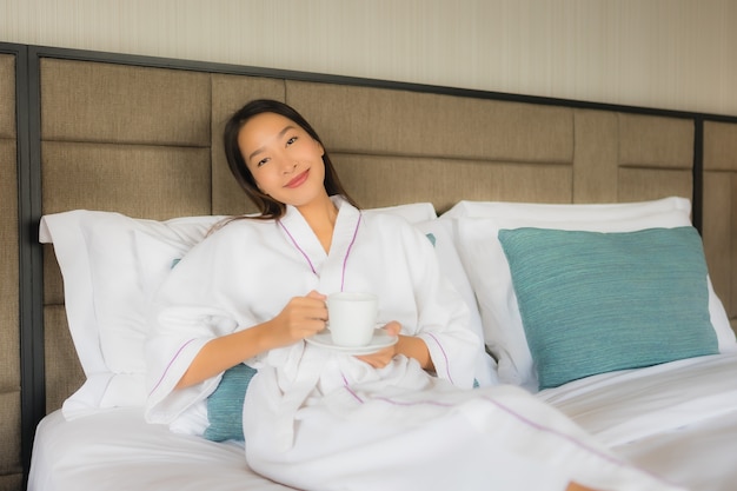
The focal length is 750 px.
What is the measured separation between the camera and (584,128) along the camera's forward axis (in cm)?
262

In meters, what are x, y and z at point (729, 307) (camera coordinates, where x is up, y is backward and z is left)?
(-0.25, -2.99, -1.44)

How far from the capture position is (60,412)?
171 centimetres

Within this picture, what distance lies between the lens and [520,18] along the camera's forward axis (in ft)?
8.65

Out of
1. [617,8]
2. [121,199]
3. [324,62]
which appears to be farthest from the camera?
[617,8]

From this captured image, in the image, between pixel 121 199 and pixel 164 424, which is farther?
pixel 121 199

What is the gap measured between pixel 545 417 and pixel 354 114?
1319 mm

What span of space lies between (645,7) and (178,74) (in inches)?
76.8

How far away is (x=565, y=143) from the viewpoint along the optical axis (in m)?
2.59

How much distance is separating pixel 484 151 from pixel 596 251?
0.55 metres

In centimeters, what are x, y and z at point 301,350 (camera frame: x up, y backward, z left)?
(-21, -147, 13)

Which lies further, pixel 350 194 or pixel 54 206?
pixel 350 194

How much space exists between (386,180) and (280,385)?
0.94m

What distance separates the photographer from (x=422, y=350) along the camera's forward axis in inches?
62.4

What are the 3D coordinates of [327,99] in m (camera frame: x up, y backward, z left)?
(0.41, -2.11, 0.11)

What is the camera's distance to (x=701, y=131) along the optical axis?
2912 millimetres

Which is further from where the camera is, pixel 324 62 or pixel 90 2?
pixel 324 62

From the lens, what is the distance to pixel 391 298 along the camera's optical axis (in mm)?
1670

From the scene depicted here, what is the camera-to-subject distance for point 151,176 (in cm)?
187

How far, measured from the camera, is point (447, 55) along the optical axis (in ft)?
8.13

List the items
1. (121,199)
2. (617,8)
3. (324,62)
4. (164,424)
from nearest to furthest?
(164,424) < (121,199) < (324,62) < (617,8)

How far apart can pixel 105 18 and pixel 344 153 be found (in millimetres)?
723

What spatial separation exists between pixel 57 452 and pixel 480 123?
1569 mm
